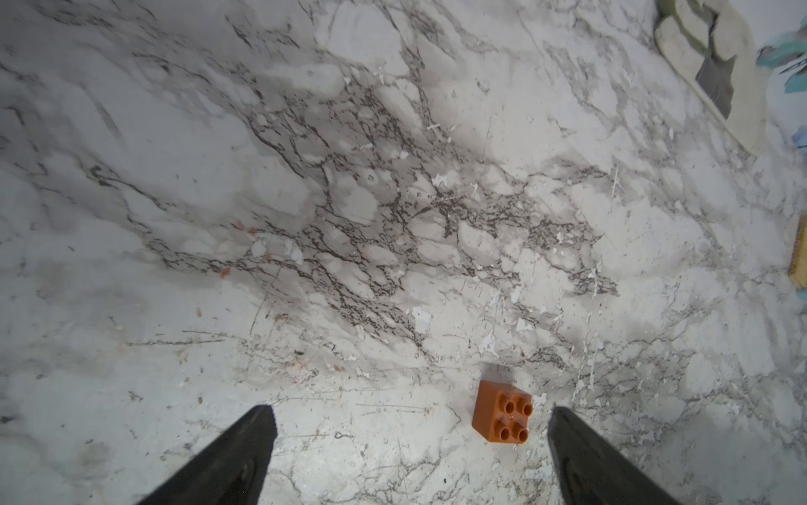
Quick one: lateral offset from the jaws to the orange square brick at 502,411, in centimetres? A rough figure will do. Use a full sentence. The side-to-side move that centers the gripper on the orange square brick at 502,411 is 6 centimetres to the right.
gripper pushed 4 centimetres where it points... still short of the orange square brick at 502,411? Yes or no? Yes
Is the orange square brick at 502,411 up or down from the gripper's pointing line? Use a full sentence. In the end effector's frame, the vertical direction toward the orange square brick at 502,411 is down.
